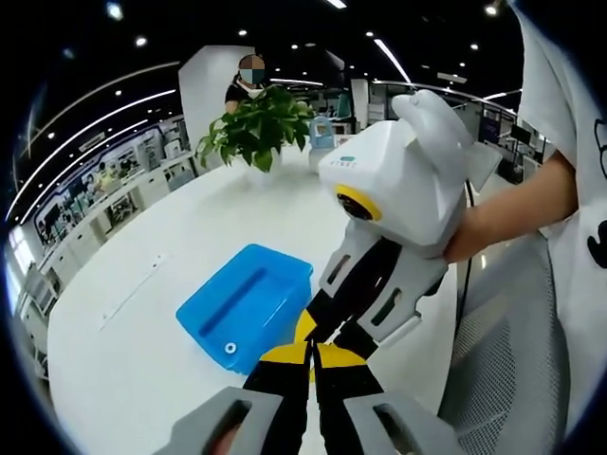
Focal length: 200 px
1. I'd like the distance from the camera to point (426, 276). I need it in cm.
10.1 centimeters
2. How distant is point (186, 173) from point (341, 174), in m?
3.790 meters
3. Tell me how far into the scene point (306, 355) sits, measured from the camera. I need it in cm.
9.3 centimeters
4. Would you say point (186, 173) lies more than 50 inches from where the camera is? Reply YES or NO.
YES
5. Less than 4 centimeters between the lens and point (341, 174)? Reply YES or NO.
NO
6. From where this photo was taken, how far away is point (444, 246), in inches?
3.6 inches
